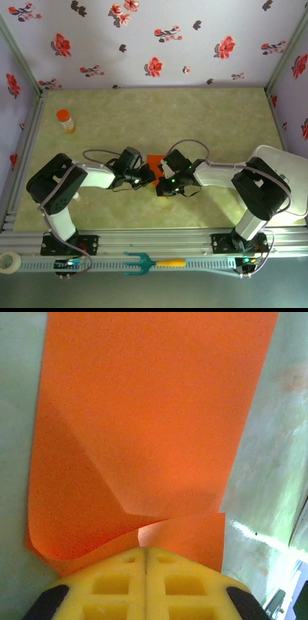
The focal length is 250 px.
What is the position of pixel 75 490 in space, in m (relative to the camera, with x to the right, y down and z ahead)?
(-0.020, 0.006, 0.063)

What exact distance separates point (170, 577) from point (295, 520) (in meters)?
0.337

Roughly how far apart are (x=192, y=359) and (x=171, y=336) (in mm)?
13

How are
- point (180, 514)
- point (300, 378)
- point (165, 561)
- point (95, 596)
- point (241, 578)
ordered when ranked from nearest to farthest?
point (95, 596) < point (165, 561) < point (180, 514) < point (300, 378) < point (241, 578)

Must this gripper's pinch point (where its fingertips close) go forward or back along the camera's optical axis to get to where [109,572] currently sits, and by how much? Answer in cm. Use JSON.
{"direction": "back", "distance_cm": 2.4}

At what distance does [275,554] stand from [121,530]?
11.46 inches

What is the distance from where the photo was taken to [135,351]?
0.213ft

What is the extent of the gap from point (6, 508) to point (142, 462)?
0.040m

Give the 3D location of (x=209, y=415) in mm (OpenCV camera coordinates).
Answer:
(22, -20, 101)

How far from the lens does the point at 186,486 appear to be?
0.339ft

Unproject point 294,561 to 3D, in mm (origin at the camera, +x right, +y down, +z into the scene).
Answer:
(265, 180, 484)

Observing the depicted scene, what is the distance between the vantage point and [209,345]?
3.46 inches

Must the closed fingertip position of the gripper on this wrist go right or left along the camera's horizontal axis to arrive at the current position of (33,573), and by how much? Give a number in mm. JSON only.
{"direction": "left", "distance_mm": 27}

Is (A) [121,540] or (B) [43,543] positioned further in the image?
(A) [121,540]

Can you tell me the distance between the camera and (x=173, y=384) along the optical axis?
0.262 feet

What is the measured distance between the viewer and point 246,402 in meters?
0.122

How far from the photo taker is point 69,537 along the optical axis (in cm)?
6.6

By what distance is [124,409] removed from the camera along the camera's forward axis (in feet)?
0.222

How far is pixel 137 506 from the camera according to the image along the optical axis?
8.4 centimetres

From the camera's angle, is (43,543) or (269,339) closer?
(43,543)

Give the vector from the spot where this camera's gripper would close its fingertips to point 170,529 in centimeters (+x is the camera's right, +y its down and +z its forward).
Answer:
(1.0, -0.4, 0.7)

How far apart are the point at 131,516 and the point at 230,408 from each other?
6.5 centimetres

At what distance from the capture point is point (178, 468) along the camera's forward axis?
9.5 centimetres

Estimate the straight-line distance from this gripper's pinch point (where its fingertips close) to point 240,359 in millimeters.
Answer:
85

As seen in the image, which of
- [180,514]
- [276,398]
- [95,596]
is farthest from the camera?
[276,398]

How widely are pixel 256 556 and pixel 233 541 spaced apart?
85 mm

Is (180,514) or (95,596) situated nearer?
(95,596)
